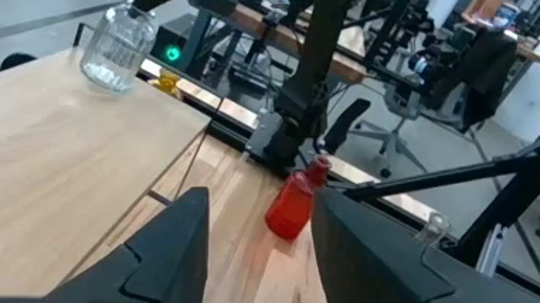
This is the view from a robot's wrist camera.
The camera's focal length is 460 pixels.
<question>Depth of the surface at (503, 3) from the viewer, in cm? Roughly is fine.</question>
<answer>It's roughly 484 cm from the lens.</answer>
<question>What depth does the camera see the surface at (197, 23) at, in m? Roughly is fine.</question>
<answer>The surface at (197, 23) sits about 1.96 m away.</answer>
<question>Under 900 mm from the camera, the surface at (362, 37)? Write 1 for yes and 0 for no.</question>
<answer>0</answer>
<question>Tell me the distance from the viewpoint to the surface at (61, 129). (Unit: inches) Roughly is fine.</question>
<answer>About 16 in from the camera.</answer>
